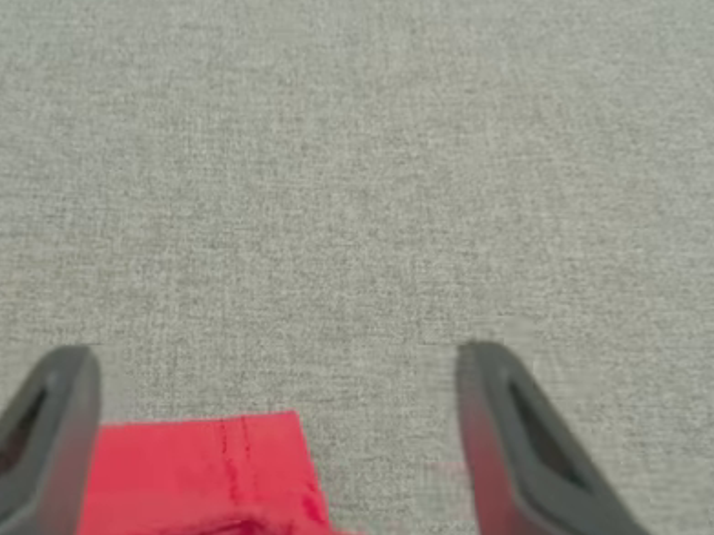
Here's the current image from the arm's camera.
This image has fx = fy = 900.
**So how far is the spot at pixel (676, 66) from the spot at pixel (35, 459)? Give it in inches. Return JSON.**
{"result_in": 11.9}

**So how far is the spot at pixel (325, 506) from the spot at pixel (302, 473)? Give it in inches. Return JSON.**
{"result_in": 0.6}

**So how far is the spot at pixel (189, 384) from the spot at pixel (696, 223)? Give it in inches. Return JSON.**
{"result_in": 6.3}

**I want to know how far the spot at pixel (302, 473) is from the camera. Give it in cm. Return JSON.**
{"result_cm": 19.3}

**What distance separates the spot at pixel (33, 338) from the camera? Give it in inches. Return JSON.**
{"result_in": 8.4}

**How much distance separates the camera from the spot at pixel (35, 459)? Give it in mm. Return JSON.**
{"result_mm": 83}

